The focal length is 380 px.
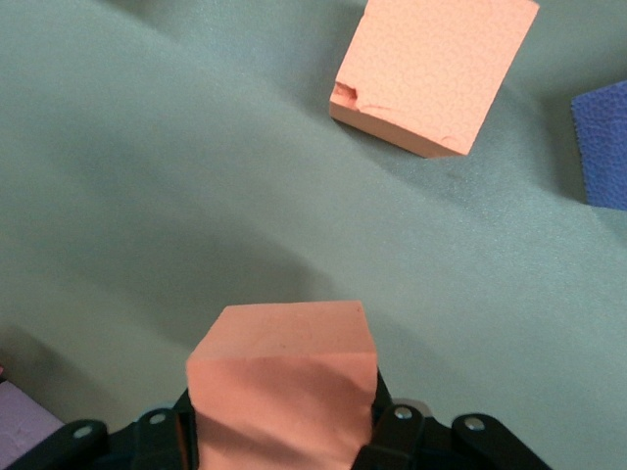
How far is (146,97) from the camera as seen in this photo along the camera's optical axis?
20.9 centimetres

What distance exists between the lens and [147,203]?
0.219m

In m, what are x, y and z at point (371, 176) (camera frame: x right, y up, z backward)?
(0.031, 0.033, -0.209)

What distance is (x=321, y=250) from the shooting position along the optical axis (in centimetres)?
21.8

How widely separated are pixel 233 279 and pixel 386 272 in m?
0.089

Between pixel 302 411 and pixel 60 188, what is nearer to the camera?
pixel 302 411

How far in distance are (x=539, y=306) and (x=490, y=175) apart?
82 mm

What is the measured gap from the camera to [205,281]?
0.225 metres

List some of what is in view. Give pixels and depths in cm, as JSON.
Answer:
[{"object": "orange block", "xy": [285, 377], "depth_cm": 11.4}]

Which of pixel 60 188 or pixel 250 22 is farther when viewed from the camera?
pixel 60 188

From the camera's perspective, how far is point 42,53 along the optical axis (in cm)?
20.8

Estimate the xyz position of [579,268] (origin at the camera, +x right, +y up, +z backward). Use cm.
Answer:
(14.9, -1.8, -21.2)

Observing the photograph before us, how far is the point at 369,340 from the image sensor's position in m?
0.123

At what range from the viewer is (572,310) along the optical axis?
21.6 cm

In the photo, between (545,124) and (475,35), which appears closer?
(475,35)

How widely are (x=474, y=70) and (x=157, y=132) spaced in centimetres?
16.5

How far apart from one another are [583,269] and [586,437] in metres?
0.106

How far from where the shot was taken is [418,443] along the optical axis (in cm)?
9.9
